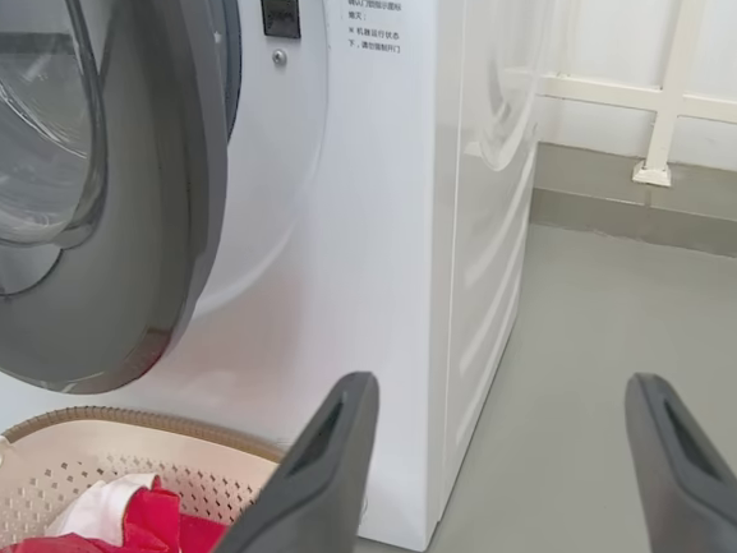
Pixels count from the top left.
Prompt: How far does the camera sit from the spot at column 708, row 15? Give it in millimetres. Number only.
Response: 1011

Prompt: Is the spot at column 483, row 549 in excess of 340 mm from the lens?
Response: yep

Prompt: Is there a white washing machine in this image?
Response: yep

